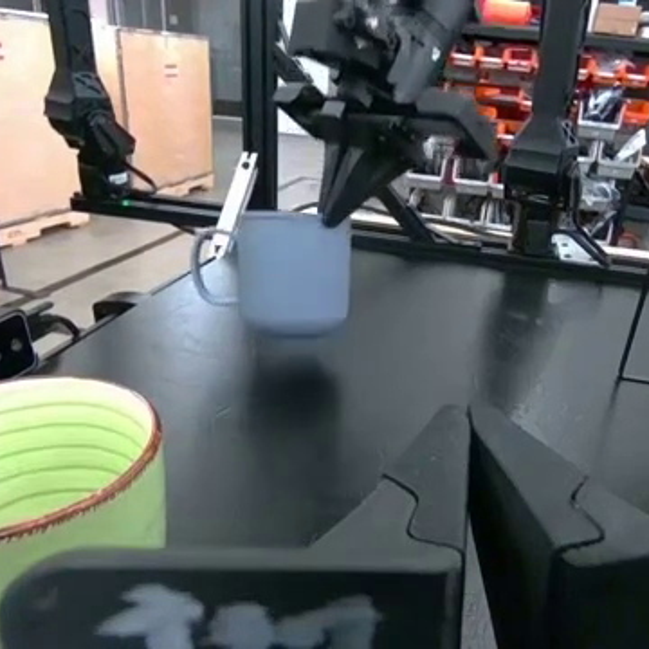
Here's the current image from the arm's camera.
Does the hand have to go higher or lower in its camera image to point at the green mug near <9, 476>? Answer in a sentence.
Head down to aim at the green mug near <9, 476>.
How far is the green mug near <9, 476> in front of your fingers, counting only the gripper's forward direction, in centimetres? Tell me briefly.
About 8.4 centimetres.
Relative to the hand, does the green mug near <9, 476> fall on the left or right? Tell me briefly.
Left, judging by the image.
